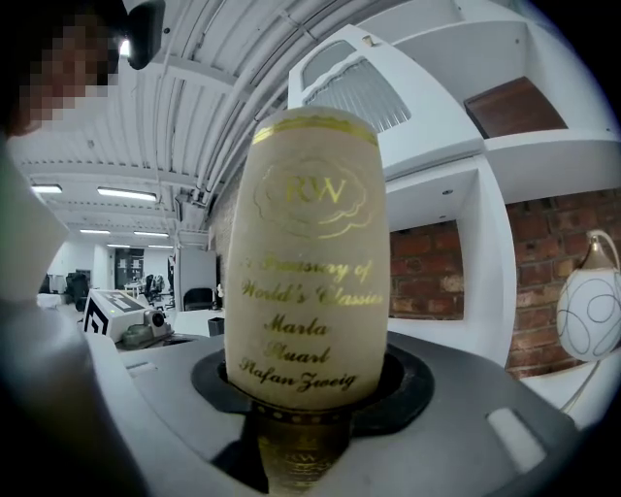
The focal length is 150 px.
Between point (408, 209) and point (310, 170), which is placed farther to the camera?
point (408, 209)

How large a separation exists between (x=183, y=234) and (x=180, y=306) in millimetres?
1429

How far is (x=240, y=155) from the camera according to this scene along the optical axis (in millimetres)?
1582

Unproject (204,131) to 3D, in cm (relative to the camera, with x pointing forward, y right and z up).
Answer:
(132.6, -137.3, 152.8)

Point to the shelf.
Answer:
(455, 164)

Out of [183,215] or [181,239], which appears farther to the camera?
[183,215]

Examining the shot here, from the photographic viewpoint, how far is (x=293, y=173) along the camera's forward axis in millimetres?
52

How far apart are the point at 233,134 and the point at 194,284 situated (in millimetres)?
1910

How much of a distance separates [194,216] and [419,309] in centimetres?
431.2

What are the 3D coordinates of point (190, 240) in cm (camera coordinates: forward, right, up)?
(230.8, -226.5, 18.5)

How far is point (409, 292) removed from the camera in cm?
38.2

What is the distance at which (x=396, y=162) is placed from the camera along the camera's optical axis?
0.14 metres

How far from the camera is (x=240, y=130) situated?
1.17 meters

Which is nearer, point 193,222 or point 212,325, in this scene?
point 212,325

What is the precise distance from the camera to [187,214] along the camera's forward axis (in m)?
2.88

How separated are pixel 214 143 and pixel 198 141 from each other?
0.67 m

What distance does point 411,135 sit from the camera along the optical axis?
0.406 ft

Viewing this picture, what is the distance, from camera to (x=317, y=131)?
5.5 centimetres
